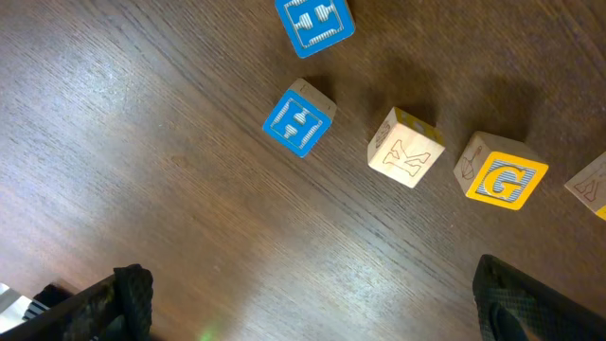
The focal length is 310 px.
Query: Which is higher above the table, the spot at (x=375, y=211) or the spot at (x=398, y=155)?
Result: the spot at (x=398, y=155)
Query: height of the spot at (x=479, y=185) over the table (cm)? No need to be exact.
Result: 3 centimeters
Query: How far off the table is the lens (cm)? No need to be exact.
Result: 19 centimeters
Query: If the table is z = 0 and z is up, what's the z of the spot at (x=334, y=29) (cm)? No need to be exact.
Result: 2 centimeters
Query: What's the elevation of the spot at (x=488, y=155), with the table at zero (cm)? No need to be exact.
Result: 3 centimeters
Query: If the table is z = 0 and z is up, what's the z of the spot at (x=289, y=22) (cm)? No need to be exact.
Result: 3 centimeters
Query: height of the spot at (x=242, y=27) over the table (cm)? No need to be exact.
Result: 0 centimeters
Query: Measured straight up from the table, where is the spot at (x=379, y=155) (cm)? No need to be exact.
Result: 3 centimeters
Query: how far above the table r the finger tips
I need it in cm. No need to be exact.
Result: 13 centimeters
